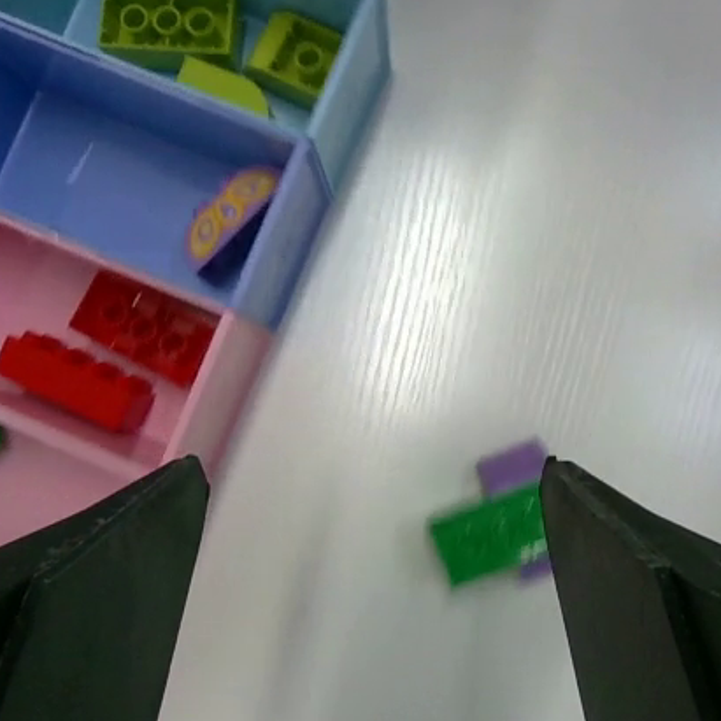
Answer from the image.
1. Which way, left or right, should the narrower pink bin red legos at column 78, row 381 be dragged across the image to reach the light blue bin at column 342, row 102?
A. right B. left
A. right
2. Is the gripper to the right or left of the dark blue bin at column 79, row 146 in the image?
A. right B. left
A. right
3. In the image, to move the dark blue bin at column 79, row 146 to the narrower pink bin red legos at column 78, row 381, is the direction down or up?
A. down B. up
A. down
